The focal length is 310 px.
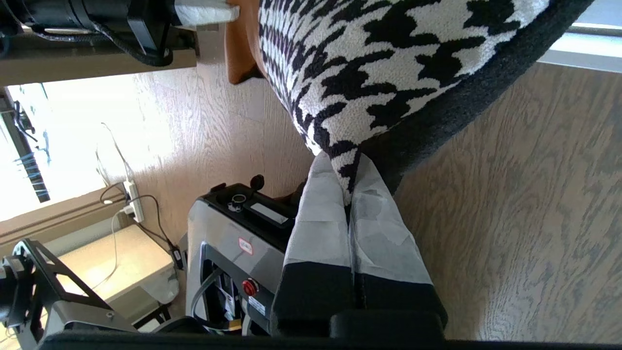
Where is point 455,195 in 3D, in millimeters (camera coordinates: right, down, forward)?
(236, 33, 510)

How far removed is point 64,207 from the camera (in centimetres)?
147.5

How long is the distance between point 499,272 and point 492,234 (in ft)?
0.23

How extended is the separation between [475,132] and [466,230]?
166 millimetres

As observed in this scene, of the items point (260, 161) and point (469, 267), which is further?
point (260, 161)

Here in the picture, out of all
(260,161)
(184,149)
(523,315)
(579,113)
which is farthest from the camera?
(184,149)

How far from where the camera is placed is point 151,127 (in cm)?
115.3

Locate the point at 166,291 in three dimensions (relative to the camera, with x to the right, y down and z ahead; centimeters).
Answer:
(-71.8, 57.9, 154.6)

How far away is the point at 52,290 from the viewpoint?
0.49 metres

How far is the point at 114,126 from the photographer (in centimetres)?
138.7

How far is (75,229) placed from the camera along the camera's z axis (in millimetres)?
1459

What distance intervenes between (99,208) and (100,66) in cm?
107.7

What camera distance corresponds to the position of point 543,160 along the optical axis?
1.365ft

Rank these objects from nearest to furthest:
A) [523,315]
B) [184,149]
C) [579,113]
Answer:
1. [579,113]
2. [523,315]
3. [184,149]

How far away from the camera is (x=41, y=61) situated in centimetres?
59.8

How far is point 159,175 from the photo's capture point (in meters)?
1.25

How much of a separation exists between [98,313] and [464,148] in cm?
61.0

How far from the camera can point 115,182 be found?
1.65 meters

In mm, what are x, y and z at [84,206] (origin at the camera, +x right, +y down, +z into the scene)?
(-1087, 152, 1495)

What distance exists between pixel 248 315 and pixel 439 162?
1.612 ft

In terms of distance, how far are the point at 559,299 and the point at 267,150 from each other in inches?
24.50

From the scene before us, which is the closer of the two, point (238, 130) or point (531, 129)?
point (531, 129)

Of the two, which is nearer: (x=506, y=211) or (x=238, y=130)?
(x=506, y=211)
